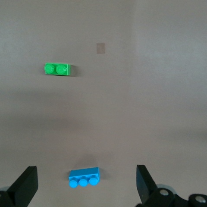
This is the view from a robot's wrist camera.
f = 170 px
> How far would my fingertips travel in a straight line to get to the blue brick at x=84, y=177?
~15 inches.
